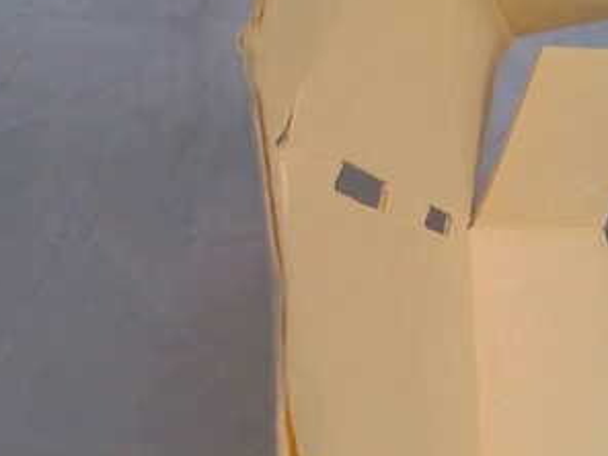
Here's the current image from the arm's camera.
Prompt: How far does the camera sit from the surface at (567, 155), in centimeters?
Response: about 17.7 cm

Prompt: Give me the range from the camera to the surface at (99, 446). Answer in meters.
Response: about 0.182 m

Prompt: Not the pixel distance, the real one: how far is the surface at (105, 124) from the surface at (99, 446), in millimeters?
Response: about 81 mm

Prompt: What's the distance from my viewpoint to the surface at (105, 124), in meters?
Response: about 0.208 m

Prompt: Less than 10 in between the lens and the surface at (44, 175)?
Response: yes

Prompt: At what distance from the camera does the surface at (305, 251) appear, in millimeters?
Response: about 100 mm

